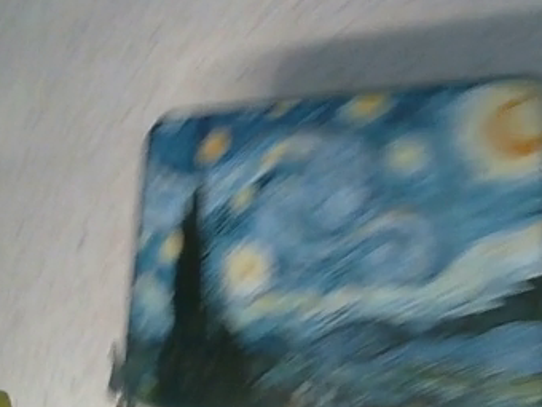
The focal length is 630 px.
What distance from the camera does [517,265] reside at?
0.195 meters

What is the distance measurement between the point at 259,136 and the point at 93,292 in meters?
0.192

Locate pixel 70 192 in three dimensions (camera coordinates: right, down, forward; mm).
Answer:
(-133, -8, 415)

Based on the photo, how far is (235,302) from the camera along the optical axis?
0.808 ft

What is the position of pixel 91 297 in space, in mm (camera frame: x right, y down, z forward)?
(-112, 58, 390)

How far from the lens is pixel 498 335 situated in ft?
0.638

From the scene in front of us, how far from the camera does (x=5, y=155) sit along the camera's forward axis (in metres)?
0.459

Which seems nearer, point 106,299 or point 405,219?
point 405,219

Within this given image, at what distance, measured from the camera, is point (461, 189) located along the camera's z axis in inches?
8.15

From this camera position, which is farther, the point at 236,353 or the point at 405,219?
the point at 236,353

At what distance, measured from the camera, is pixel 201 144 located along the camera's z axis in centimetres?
26.7

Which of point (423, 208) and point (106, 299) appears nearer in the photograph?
point (423, 208)

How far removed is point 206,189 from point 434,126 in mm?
98

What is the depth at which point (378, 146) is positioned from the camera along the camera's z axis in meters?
0.225

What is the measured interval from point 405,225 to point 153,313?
116mm

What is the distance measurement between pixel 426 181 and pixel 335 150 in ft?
0.122

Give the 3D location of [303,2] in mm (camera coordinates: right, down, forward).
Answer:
(18, -112, 344)

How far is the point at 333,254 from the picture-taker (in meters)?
0.227

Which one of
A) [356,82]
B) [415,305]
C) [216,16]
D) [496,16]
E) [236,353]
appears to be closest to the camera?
[415,305]

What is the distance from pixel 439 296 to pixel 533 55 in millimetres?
134

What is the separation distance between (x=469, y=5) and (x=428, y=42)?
0.025 metres

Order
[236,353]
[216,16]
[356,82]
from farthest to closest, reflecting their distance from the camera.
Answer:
[216,16] > [356,82] > [236,353]

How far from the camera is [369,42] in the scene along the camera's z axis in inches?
12.56
